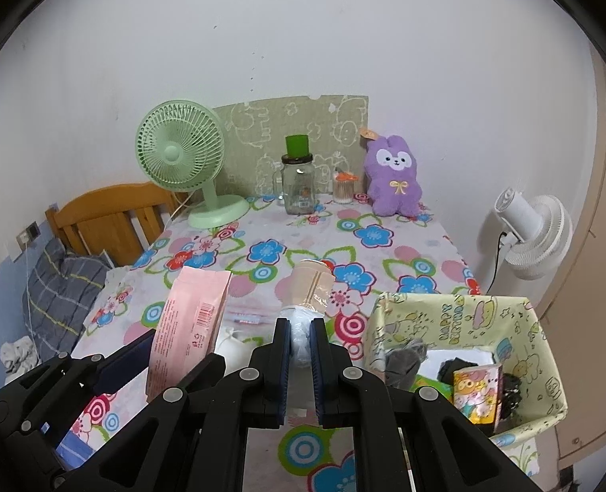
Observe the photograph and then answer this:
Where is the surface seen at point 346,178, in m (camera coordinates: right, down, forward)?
(0.104, -0.162, 0.568)

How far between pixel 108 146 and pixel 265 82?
59.8 centimetres

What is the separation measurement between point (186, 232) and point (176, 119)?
281mm

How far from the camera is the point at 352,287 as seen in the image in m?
0.37

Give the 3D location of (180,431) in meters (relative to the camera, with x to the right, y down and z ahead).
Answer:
(-0.036, 0.054, 0.050)

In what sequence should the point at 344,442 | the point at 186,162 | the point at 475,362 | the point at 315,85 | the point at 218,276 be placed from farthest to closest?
the point at 315,85 > the point at 186,162 > the point at 475,362 > the point at 344,442 > the point at 218,276

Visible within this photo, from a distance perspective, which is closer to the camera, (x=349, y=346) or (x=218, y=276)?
(x=218, y=276)

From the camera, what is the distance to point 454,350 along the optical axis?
0.24 meters

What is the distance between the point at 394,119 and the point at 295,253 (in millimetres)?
451

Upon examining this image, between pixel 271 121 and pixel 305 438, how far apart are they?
0.67 m

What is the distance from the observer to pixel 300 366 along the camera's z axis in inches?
4.33

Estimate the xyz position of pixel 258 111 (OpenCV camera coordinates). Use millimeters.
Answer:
(-117, -361, 580)

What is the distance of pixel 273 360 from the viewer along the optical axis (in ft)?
0.27

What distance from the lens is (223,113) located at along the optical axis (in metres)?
0.58

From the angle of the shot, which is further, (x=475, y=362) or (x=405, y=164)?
(x=405, y=164)

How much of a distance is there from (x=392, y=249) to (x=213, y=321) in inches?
15.52

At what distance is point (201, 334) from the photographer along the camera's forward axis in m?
0.12

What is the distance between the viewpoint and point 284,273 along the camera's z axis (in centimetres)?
40.9

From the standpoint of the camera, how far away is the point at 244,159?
65.7 centimetres

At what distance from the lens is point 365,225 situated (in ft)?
1.72

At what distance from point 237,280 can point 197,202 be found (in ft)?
1.47

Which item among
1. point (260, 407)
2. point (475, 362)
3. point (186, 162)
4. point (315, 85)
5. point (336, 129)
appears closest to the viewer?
point (260, 407)
